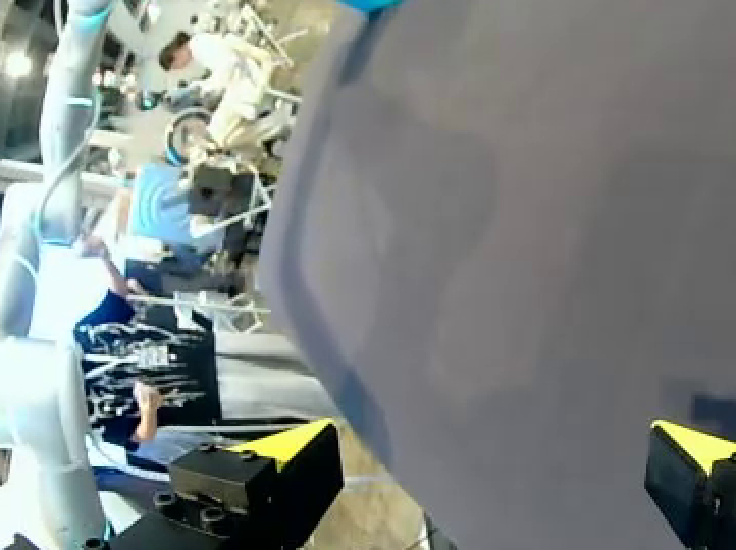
Q1. What's farther from the viewpoint: the point at (341, 386) or the point at (149, 210)?
A1. The point at (149, 210)

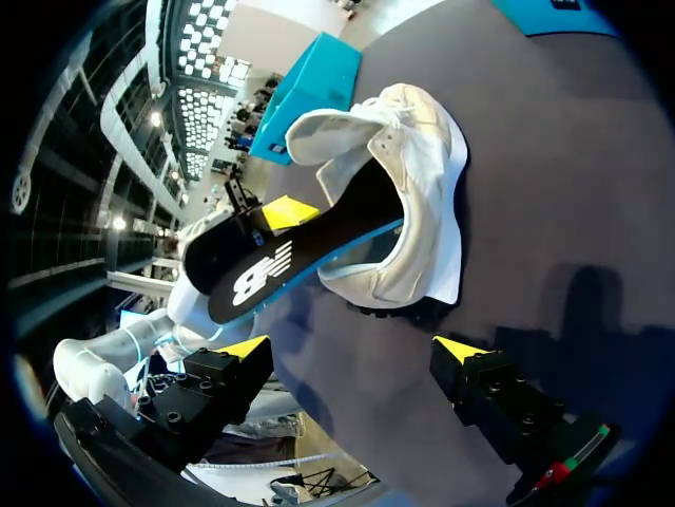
Q2. What's farther from the viewpoint: the point at (451, 365) or the point at (484, 396)?
A2. The point at (451, 365)

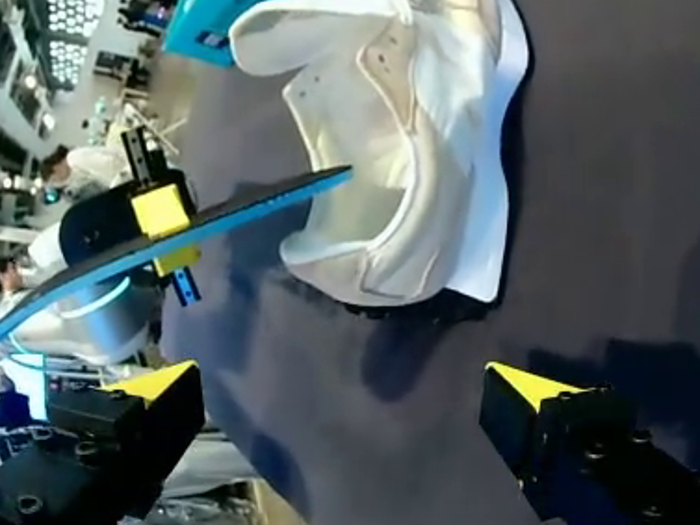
Q3. What's farther from the viewpoint: the point at (117, 223) or the point at (634, 344)?
A3. The point at (117, 223)

